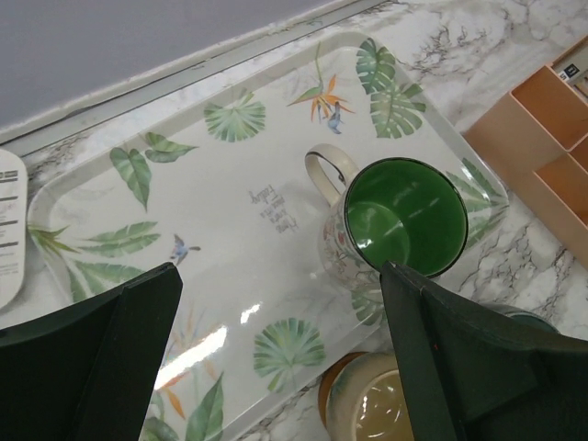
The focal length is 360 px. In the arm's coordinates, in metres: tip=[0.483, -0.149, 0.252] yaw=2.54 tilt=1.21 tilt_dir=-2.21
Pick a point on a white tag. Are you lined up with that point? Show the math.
White tag: pixel (13, 170)
Going straight down, the gripper lands at: (266, 316)
Gap right in the image: about -0.258 m
Gap up in the image: about 0.142 m
Image right, in the arm's axes = (cos(yaw), sin(yaw)) = (cos(2.54), sin(2.54)) = (-0.824, 0.566)
Image up, in the arm's axes = (-sin(yaw), cos(yaw)) = (-0.566, -0.824)
Move = gap right * image right + gap up * image up = -0.258 * (-0.824, 0.566) + 0.142 * (-0.566, -0.824) = (0.132, -0.263) m
New position = tip + move = (0.483, -0.149) + (0.132, -0.263) = (0.615, -0.412) m
Length of the move = sqrt(0.132^2 + (-0.263)^2) = 0.294 m
Lined up (within 0.02 m)? 0.294 >= 0.02, so no
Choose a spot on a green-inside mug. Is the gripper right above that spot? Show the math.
Green-inside mug: pixel (399, 211)
Going straight down, the gripper lands at: (266, 316)
Gap right in the image: about 0.134 m
Gap up in the image: about 0.103 m
Image right, in the arm's axes = (cos(yaw), sin(yaw)) = (cos(2.54), sin(2.54)) = (-0.824, 0.566)
Image up, in the arm's axes = (-sin(yaw), cos(yaw)) = (-0.566, -0.824)
Move = gap right * image right + gap up * image up = 0.134 * (-0.824, 0.566) + 0.103 * (-0.566, -0.824) = (-0.169, -0.009) m
New position = tip + move = (0.483, -0.149) + (-0.169, -0.009) = (0.314, -0.158) m
Length of the move = sqrt((-0.169)^2 + (-0.009)^2) = 0.169 m
Lined up (within 0.02 m)? 0.169 >= 0.02, so no
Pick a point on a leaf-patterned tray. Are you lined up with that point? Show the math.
Leaf-patterned tray: pixel (209, 192)
Going straight down, the gripper lands at: (266, 316)
Gap right in the image: about -0.064 m
Gap up in the image: about 0.128 m
Image right, in the arm's axes = (cos(yaw), sin(yaw)) = (cos(2.54), sin(2.54)) = (-0.824, 0.566)
Image up, in the arm's axes = (-sin(yaw), cos(yaw)) = (-0.566, -0.824)
Move = gap right * image right + gap up * image up = -0.064 * (-0.824, 0.566) + 0.128 * (-0.566, -0.824) = (-0.020, -0.142) m
New position = tip + move = (0.483, -0.149) + (-0.020, -0.142) = (0.463, -0.291) m
Length of the move = sqrt((-0.020)^2 + (-0.142)^2) = 0.143 m
Lined up (within 0.02 m)? 0.143 >= 0.02, so no
